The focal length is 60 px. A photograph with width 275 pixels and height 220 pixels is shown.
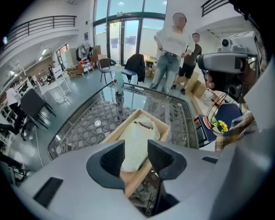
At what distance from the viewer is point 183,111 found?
1.149ft

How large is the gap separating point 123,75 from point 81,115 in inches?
85.44

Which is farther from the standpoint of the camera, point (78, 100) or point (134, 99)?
point (78, 100)

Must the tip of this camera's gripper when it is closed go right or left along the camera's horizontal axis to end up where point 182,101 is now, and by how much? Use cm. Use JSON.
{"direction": "right", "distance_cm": 31.5}

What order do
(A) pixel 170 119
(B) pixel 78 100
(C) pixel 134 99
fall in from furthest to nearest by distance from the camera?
(B) pixel 78 100, (C) pixel 134 99, (A) pixel 170 119

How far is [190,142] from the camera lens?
0.223 meters

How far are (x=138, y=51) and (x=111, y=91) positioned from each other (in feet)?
10.223

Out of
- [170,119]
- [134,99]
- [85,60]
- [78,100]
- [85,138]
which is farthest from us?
[85,60]

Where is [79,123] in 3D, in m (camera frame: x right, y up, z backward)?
(-0.261, -0.065, -0.236)

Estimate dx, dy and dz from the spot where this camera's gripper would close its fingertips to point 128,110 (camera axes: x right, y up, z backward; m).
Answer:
(-0.047, 0.045, -0.211)

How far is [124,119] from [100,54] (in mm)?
3706

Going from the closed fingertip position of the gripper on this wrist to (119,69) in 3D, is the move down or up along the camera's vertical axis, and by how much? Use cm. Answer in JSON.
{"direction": "up", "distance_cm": 24.2}

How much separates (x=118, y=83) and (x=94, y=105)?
0.574 feet

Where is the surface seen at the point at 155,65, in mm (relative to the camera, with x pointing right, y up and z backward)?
(663, 1599, -2106)

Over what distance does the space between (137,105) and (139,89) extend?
16.8 centimetres

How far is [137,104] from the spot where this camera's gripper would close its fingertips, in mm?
260

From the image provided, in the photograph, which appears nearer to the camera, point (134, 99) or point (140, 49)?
point (134, 99)

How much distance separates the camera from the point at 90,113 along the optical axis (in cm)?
28.1

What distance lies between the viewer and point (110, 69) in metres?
1.558

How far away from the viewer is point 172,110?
0.350 meters

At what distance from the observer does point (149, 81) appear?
209.6 centimetres

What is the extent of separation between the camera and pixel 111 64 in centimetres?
296.6

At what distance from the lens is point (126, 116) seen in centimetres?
29.6

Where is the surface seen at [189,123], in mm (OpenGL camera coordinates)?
(283, -82, -292)

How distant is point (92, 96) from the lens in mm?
348

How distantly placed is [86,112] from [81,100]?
1.398 meters

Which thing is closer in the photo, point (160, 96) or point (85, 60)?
point (160, 96)
